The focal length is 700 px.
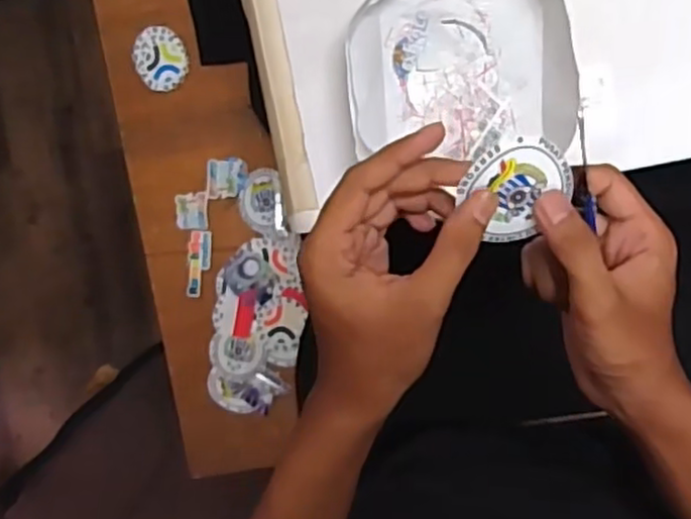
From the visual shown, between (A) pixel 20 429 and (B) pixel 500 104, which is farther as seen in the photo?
(A) pixel 20 429

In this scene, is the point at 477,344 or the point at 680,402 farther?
the point at 477,344

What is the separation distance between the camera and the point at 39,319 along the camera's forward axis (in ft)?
5.451

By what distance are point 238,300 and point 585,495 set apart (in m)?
0.420

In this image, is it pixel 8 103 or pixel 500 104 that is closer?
pixel 500 104

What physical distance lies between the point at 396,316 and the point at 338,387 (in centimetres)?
5.0

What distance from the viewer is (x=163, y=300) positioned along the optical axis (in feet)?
2.505

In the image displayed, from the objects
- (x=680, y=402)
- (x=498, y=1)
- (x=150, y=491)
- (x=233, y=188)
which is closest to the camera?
(x=680, y=402)

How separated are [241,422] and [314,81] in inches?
14.83

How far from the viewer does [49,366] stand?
65.82 inches

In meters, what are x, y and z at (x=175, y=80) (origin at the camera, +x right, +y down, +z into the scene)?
(-0.183, -0.192, 0.754)

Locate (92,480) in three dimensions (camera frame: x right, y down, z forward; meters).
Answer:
(-0.384, 0.335, 1.068)

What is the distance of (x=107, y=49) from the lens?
30.10 inches

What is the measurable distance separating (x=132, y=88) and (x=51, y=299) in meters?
1.036

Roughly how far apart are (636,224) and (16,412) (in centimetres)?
164.7

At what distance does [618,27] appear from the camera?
1.765 feet

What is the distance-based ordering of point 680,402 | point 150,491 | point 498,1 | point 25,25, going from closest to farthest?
point 680,402 < point 498,1 < point 150,491 < point 25,25

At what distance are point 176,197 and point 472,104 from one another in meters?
0.355

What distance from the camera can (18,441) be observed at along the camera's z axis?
1.675m

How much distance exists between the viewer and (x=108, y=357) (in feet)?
5.493

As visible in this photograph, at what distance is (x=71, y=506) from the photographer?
106.0cm

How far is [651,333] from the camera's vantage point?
1.214ft

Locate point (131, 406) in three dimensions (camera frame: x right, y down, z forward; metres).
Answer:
(-0.327, 0.225, 1.076)
